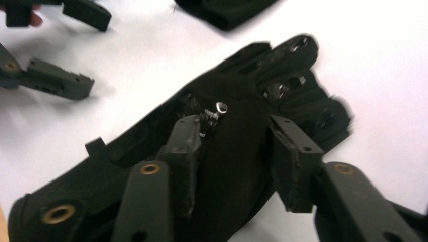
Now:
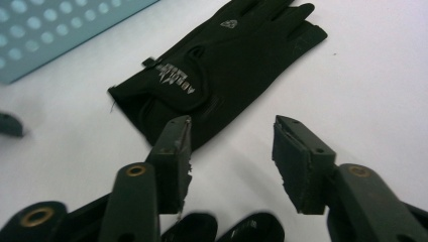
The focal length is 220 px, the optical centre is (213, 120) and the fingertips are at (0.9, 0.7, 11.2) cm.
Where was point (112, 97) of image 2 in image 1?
[174, 1]
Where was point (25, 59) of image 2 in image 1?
out of view
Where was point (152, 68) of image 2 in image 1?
out of view
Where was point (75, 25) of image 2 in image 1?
out of view
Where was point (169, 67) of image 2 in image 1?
out of view
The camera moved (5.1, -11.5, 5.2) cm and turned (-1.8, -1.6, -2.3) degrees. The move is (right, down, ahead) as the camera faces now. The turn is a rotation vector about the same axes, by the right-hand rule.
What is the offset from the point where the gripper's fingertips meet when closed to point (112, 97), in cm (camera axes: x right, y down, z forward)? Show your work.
Same point in image 1: (174, 1)
Lens distortion: small
With the camera's turn undone = (174, 1) rotated by (1.8, 1.6, 2.3) degrees = (185, -9)
Shift in y = -9 - 97 = -106 px
Pixels from centre = -9 - 120 = -129 px
Depth = (focal length * move down - pixels from centre * move ahead) / shift = (220 * (-11.5) - (-129) * 5.2) / (-106) = (-2530 - (-670.8)) / (-106) = -1859.2 / (-106) = 17.5 cm
Right of the camera = (x - centre x) * depth / focal length = (112 - 213) * 17.5 / 220 = -8.0 cm
Down from the camera = (y - centre y) * depth / focal length = (97 - 120) * 17.5 / 220 = -1.8 cm
Offset = (right, down, depth) - fingertips = (-8.0, -1.8, 17.5) - (0.9, 0.7, 11.2) = (-8.9, -2.5, 6.3) cm
Between the fingers? no
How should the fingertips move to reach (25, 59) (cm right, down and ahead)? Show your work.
Same point in image 1: out of view, so can't triangulate
Depth by eye ~ 20.6 cm
Right of the camera ~ -17.8 cm
Down from the camera ~ -5.8 cm
Offset = (right, down, depth) - fingertips = (-17.8, -5.8, 20.6) - (0.9, 0.7, 11.2) = (-18.7, -6.5, 9.4) cm
Between the fingers? no
